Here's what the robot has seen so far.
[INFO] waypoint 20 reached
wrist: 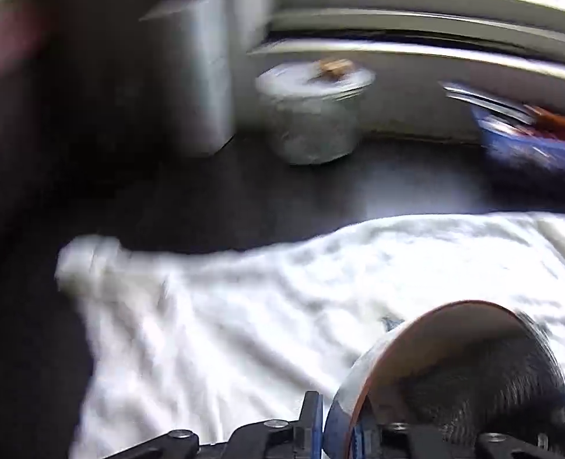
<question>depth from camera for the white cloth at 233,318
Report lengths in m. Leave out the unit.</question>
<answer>0.280</answer>
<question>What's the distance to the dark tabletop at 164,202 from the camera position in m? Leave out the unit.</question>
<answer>0.418</answer>
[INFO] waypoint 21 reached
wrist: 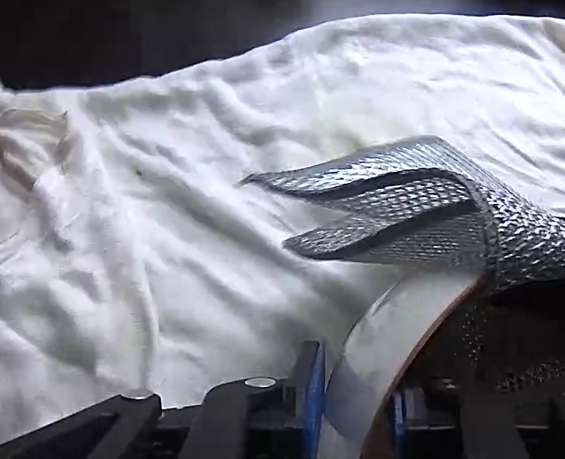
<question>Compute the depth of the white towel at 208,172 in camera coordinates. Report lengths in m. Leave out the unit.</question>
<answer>0.274</answer>
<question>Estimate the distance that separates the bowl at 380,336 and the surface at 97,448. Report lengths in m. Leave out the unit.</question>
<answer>0.073</answer>
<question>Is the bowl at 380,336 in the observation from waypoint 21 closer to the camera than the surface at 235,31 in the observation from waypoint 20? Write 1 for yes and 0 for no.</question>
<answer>1</answer>
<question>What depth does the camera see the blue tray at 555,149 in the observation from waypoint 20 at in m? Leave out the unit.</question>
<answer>0.345</answer>
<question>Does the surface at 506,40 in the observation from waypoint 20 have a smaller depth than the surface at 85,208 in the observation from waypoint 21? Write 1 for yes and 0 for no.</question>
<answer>0</answer>
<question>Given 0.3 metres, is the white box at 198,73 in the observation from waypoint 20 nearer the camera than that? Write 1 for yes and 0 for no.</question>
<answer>0</answer>
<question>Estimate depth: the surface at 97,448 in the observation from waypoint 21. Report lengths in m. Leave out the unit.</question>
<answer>0.076</answer>
